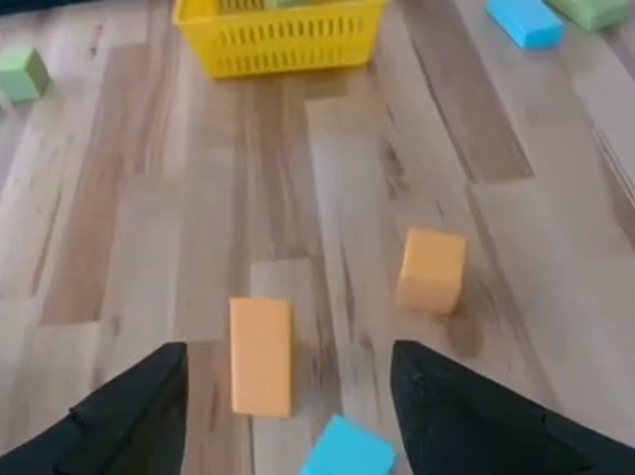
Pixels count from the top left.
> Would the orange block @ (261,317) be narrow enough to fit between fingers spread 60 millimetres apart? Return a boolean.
True
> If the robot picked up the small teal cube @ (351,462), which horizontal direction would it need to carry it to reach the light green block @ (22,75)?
left
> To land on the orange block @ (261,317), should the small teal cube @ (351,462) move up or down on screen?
up
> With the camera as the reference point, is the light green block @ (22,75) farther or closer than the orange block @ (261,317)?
farther
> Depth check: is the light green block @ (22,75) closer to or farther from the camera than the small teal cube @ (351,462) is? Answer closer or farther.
farther
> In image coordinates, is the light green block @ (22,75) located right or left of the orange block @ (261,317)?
left
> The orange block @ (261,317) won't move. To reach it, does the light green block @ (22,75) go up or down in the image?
down
